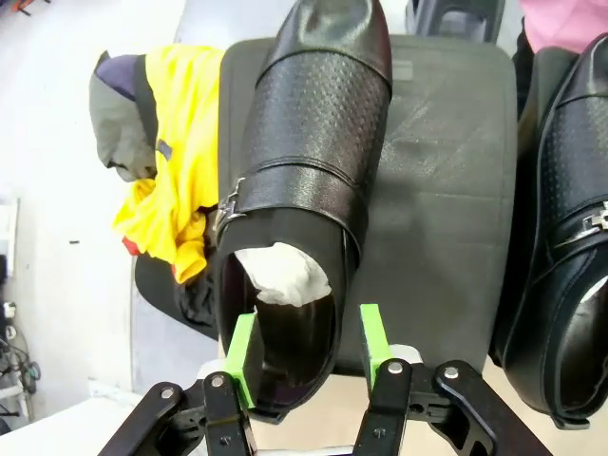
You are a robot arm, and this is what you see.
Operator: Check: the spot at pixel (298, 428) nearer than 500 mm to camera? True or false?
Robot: true
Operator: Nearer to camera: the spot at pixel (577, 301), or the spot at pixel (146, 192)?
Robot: spot at pixel (577, 301)
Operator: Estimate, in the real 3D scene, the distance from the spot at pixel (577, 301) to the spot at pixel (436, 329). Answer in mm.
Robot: 115
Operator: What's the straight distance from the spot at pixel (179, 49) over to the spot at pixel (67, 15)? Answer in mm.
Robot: 2238
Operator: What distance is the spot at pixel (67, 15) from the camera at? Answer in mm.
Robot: 1685
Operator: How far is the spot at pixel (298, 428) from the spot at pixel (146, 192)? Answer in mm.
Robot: 653
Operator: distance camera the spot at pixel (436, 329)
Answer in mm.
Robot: 239
